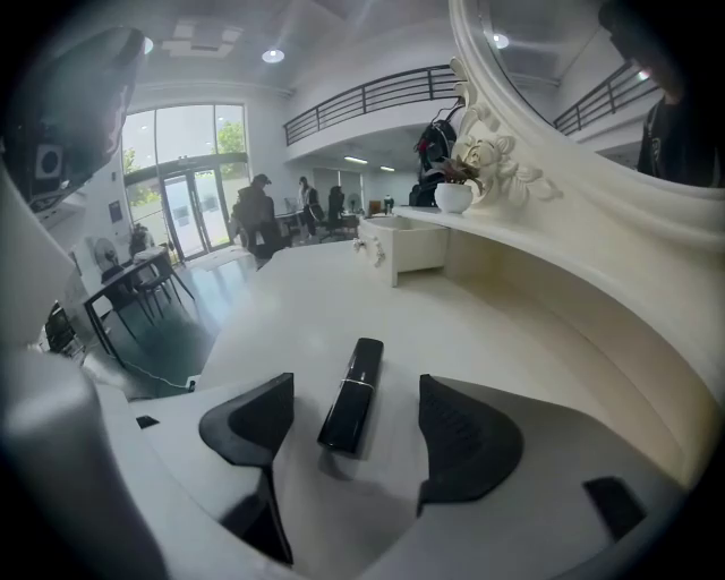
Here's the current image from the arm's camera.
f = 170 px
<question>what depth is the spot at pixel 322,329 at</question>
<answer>16.6 centimeters.</answer>
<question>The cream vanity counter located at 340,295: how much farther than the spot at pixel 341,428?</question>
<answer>14.6 centimeters.</answer>
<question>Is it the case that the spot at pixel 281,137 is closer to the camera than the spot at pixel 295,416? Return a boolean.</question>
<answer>False</answer>
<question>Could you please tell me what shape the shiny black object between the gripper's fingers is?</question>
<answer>Long and narrow, like a bar</answer>
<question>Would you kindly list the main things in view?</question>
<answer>In view are a gripper, a shiny black object, a pale vanity table with a mirror, an open drawer, a potted plant, tables, chairs, glass doors, a railing and several people.</answer>
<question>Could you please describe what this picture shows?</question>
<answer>A gripper with two black fingertips is held over a pale vanity table with a shiny black object on it, in a bright, high-ceilinged room with people in the background.</answer>
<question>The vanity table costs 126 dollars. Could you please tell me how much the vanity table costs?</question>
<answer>126 dollars</answer>
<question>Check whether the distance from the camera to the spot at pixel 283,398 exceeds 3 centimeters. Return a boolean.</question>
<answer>True</answer>
